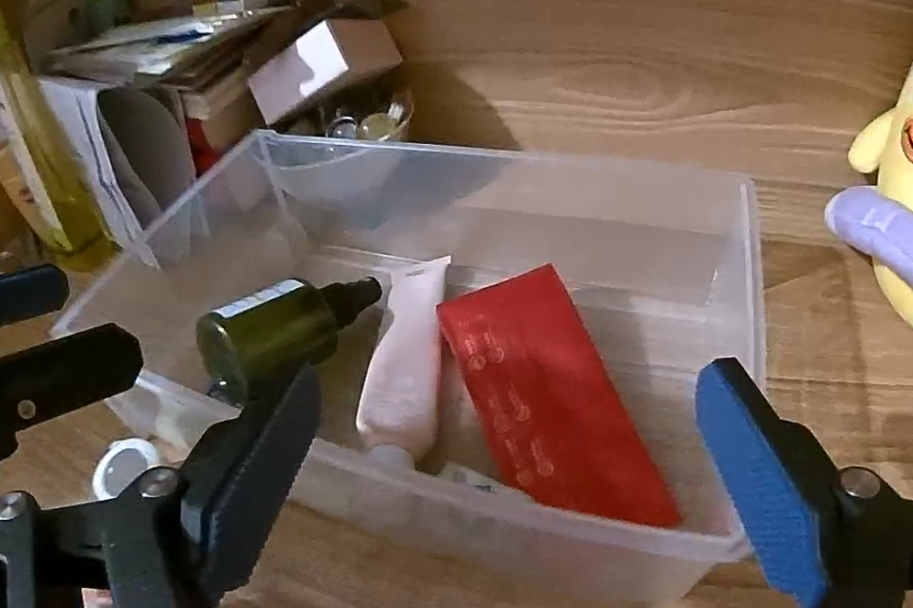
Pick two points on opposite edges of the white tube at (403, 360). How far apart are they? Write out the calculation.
Real size: about 3.1 cm
Endpoints: (371, 358), (440, 363)
Size in pixels = sqrt((440 - 371)^2 + (363 - 358)^2) = 69 px
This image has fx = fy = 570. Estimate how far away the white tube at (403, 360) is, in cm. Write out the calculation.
Distance = focal length * real size / size in pixels = 570 * 3.1 / 69 = 25.6 cm
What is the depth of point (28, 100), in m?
0.27
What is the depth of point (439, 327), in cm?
25.8
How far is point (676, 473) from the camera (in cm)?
19.9
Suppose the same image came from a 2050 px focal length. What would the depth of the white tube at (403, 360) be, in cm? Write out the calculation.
Distance = focal length * real size / size in pixels = 2050 * 3.1 / 69 = 92.1 cm
